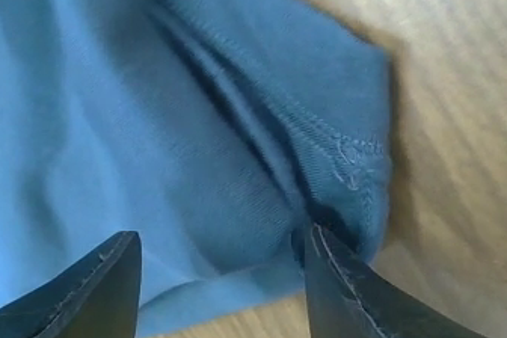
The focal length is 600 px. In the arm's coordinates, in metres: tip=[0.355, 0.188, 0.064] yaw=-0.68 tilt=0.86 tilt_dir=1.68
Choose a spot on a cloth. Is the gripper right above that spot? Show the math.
Cloth: pixel (193, 83)
Where the gripper would land: (259, 220)
Gap right in the image: about -0.026 m
Gap up in the image: about 0.034 m
Image right, in the arm's axes = (cos(yaw), sin(yaw)) = (cos(-0.68), sin(-0.68)) = (0.778, -0.629)
Image up, in the arm's axes = (-sin(yaw), cos(yaw)) = (0.629, 0.778)
Move = gap right * image right + gap up * image up = -0.026 * (0.778, -0.629) + 0.034 * (0.629, 0.778) = (0.001, 0.043) m
New position = tip + move = (0.355, 0.188) + (0.001, 0.043) = (0.356, 0.231) m
Distance to move = sqrt(0.001^2 + 0.043^2) = 0.043 m
Lined up (within 0.02 m)? 0.043 >= 0.02, so no
